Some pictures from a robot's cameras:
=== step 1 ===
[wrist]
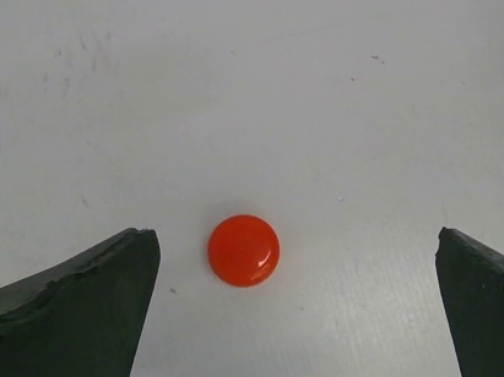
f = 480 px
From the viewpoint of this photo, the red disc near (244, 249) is 0.324m away.
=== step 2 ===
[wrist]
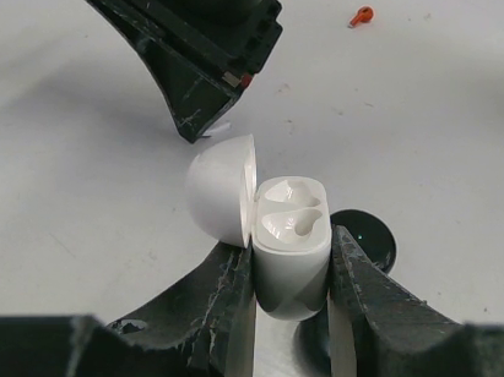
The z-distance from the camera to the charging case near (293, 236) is 0.121m.
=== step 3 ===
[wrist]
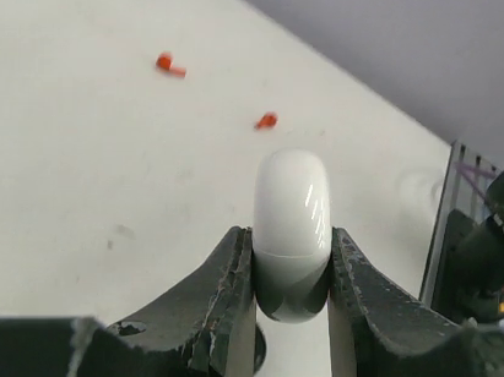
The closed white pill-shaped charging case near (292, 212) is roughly 0.020m across.
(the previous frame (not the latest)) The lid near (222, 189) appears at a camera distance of 0.117m.
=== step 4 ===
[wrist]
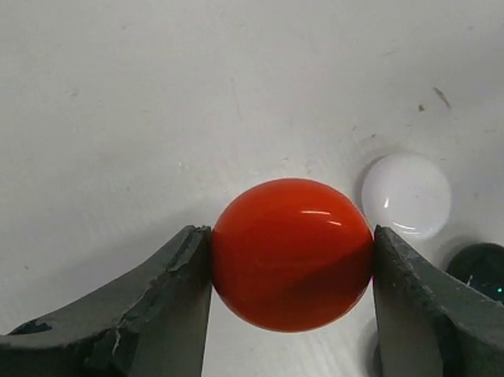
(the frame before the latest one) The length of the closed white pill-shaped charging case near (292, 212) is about 0.046m.
